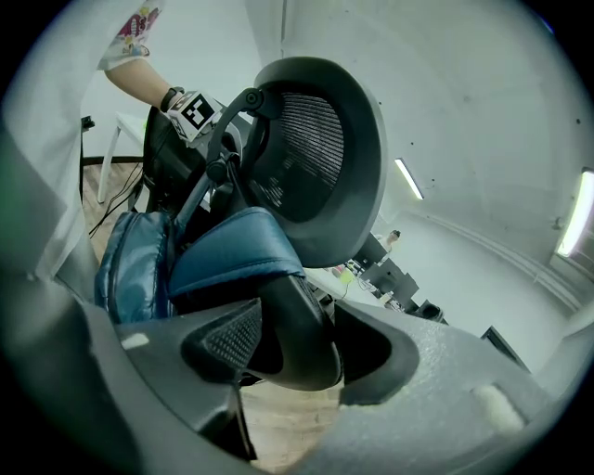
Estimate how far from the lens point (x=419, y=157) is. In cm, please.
The depth is 210.1 centimeters.

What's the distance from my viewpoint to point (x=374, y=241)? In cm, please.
Close to 153.9 centimeters.

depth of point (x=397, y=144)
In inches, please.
Somewhere near 91.3 inches.

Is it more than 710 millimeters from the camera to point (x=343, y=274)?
Yep

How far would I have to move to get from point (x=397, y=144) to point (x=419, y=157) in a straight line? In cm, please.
Close to 54.2 centimeters.

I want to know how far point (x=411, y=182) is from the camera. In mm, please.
2261 millimeters from the camera.

